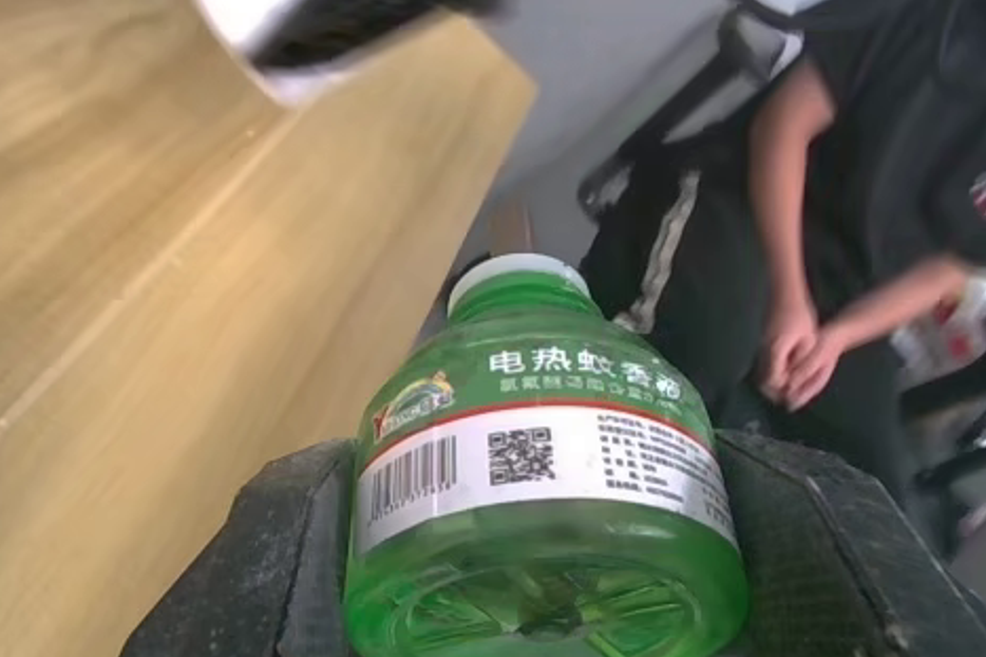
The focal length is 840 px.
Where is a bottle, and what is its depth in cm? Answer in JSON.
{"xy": [543, 550], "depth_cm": 7.5}
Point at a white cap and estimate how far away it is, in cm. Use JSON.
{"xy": [516, 263], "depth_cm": 11.6}
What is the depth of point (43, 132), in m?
0.30
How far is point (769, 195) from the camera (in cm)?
97.3
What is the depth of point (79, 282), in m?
0.28
